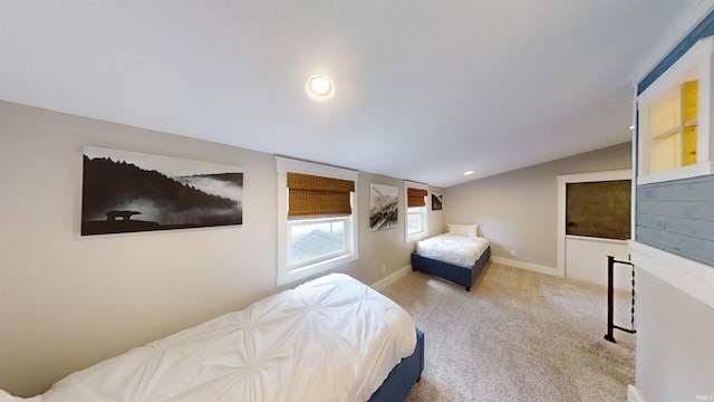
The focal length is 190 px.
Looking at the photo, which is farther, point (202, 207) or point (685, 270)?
point (202, 207)

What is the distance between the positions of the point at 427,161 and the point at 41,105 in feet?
10.6

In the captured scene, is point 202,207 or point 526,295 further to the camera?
point 526,295

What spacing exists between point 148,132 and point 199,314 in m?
1.40

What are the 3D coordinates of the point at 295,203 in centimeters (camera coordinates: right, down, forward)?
(-68, 3, 211)

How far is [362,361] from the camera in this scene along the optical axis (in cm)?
111

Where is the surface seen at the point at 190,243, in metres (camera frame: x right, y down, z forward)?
(-1.30, 0.33, 1.50)

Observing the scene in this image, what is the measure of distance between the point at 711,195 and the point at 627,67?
107cm

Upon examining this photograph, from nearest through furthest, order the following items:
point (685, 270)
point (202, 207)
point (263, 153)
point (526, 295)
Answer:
point (685, 270), point (202, 207), point (263, 153), point (526, 295)

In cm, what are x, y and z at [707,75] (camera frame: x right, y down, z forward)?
(152, -55, 84)

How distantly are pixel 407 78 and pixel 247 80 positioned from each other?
92 centimetres

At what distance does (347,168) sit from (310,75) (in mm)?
1619

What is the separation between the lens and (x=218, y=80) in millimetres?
1027

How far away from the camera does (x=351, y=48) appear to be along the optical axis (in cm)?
95

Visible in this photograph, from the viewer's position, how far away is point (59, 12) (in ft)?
2.22

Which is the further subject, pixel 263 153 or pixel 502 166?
pixel 502 166

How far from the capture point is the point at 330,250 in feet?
8.46

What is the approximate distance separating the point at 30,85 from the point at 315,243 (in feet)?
6.97

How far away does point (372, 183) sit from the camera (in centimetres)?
304

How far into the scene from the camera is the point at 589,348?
1.92m

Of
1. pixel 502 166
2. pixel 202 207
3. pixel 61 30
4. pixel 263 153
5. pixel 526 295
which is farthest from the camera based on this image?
pixel 502 166

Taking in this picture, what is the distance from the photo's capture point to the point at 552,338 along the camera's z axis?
2059 mm

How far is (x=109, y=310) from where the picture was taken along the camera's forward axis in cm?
121
